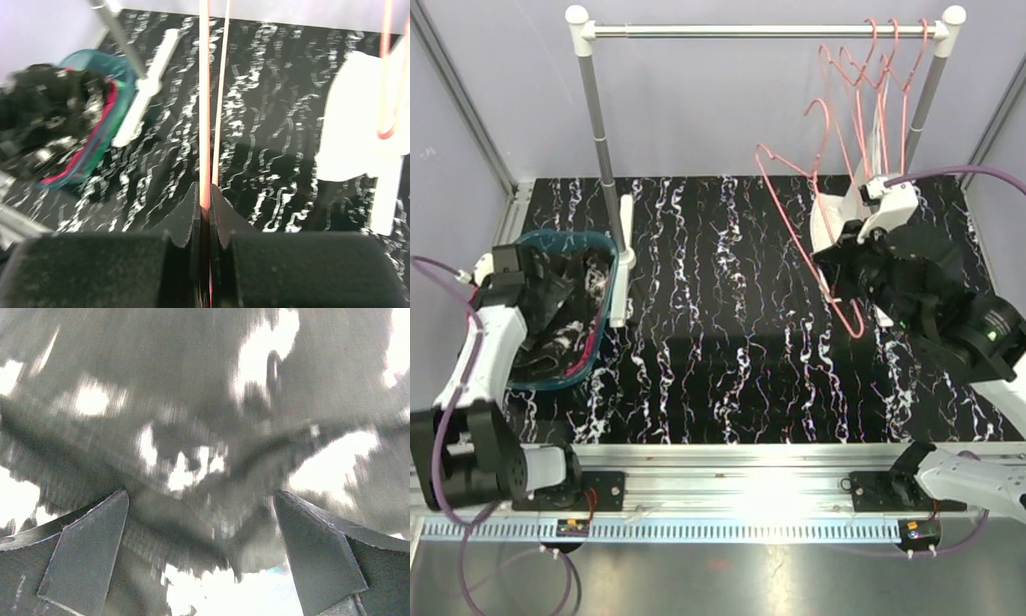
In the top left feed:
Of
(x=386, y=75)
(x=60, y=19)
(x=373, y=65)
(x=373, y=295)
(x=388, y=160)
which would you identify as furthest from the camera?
(x=60, y=19)

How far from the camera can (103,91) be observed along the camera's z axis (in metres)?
0.540

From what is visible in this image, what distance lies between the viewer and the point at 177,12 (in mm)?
765

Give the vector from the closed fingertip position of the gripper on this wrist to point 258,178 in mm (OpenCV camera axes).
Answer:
(108, 25, 374)

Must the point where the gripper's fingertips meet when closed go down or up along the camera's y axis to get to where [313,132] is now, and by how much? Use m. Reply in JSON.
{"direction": "up", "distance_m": 0.071}

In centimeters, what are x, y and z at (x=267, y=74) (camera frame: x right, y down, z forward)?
(14.8, -20.0, 61.1)

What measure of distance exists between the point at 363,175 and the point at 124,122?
0.546 metres

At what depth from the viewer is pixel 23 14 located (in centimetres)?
66.2

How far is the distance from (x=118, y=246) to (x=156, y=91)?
2.207 feet

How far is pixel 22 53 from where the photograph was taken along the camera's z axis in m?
0.685

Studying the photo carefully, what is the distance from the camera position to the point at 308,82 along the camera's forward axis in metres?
0.578

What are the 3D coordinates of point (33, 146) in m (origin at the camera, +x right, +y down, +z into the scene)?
(-0.362, -0.021, 0.516)

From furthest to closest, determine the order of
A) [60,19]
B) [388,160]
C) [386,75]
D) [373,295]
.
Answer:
1. [60,19]
2. [386,75]
3. [388,160]
4. [373,295]

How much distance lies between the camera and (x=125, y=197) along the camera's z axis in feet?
1.894

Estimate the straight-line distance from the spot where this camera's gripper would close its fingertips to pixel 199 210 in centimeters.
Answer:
4.2

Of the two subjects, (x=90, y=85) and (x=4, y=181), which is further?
(x=4, y=181)

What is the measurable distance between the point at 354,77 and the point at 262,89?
203 millimetres

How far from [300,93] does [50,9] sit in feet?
2.425

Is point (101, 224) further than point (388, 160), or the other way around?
point (101, 224)

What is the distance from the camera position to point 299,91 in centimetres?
57.5

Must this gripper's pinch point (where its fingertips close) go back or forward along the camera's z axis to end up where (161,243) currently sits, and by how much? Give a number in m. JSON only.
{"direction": "back", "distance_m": 0.108}

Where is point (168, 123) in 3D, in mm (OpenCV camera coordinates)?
(-96, -83, 626)

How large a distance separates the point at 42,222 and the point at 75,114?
0.935 feet

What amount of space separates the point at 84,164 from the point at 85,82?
17.9 cm

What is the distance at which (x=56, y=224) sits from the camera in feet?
1.948

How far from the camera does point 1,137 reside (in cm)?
47.2
